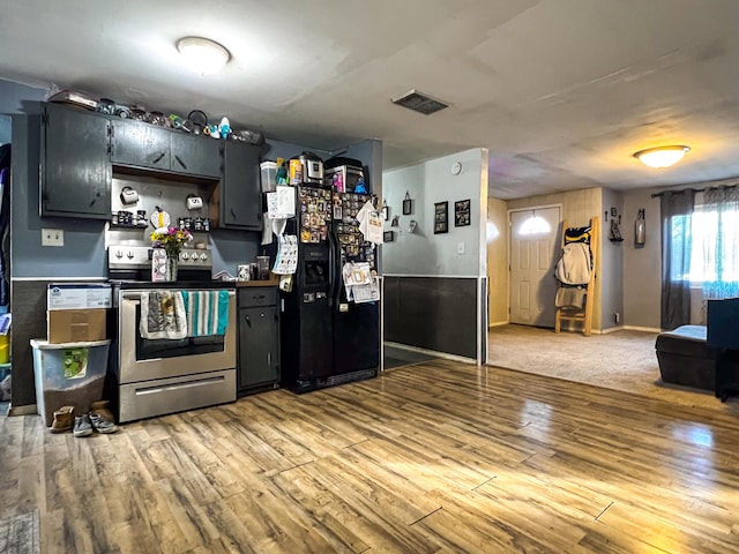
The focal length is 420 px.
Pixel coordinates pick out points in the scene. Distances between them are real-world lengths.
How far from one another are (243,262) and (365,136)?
1.61 m

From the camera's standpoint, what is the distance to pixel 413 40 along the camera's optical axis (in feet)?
7.52

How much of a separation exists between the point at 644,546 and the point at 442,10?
2.36m

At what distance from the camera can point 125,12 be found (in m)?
2.02

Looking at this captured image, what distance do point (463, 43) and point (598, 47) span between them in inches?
30.0

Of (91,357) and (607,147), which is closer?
(91,357)

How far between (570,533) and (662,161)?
13.7ft

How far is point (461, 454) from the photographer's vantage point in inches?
87.7

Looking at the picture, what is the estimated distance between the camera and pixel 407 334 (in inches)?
205

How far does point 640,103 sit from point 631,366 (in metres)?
2.50

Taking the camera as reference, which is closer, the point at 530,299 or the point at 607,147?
the point at 607,147

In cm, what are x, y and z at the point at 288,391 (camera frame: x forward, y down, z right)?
(336, 91, -65)

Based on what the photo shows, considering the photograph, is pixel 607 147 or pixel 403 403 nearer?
pixel 403 403

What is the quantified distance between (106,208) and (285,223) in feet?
4.08

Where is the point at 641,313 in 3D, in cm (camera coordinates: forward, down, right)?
(666, 57, 428)

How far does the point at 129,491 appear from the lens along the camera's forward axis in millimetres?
1847

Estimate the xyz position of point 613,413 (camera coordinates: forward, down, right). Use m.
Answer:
(2.83, 0.92, 1.64)

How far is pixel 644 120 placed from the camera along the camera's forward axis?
3525mm

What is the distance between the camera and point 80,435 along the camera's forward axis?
2.43 metres

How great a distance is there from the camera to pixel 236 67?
2.58 metres

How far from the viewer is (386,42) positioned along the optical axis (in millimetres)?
2299

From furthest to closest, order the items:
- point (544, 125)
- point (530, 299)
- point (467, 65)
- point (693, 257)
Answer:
1. point (530, 299)
2. point (693, 257)
3. point (544, 125)
4. point (467, 65)

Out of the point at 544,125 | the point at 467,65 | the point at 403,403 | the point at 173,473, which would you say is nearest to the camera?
the point at 173,473
